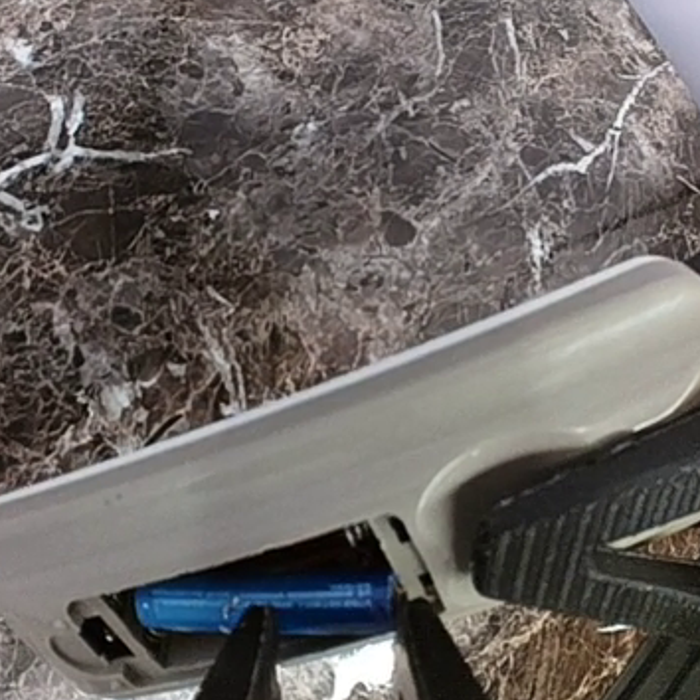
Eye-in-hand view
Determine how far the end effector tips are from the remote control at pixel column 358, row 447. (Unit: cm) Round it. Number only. 3
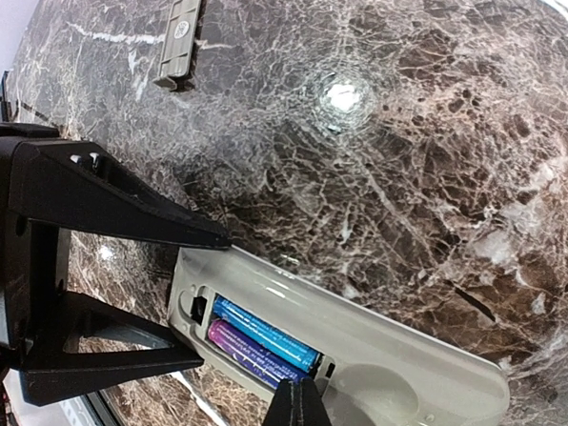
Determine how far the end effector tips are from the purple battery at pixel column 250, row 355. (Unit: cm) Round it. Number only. 2
